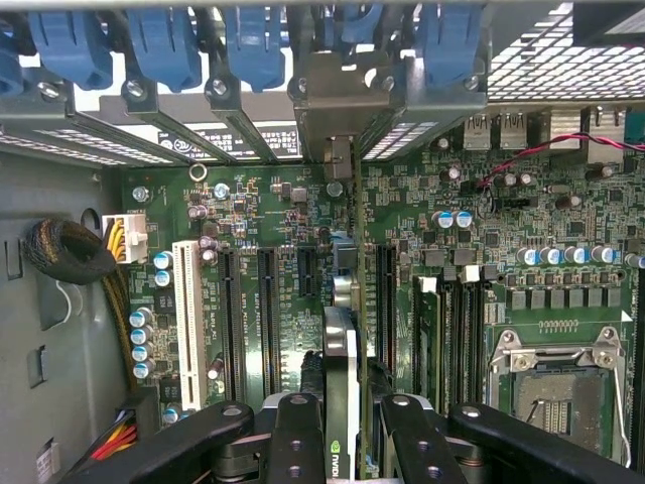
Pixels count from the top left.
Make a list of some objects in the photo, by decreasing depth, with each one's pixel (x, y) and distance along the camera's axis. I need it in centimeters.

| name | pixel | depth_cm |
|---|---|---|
| green motherboard | [518, 297] | 21.2 |
| black PCIe slot | [386, 301] | 20.9 |
| black PCIe slot | [266, 257] | 20.8 |
| black RAM slot | [306, 260] | 20.7 |
| black PCIe slot | [228, 261] | 20.6 |
| blue silver capacitor | [141, 370] | 20.5 |
| blue silver capacitor | [443, 219] | 20.5 |
| blue silver capacitor | [141, 317] | 20.4 |
| blue silver capacitor | [163, 278] | 20.2 |
| blue silver capacitor | [162, 260] | 20.1 |
| white PCI slot | [187, 281] | 19.8 |
| red black wire | [508, 163] | 19.4 |
| white power connector | [134, 225] | 19.0 |
| blue plastic clip | [357, 28] | 8.6 |
| blue plastic clip | [255, 56] | 8.4 |
| blue plastic clip | [447, 43] | 8.3 |
| blue plastic clip | [74, 46] | 8.2 |
| blue plastic clip | [163, 40] | 8.1 |

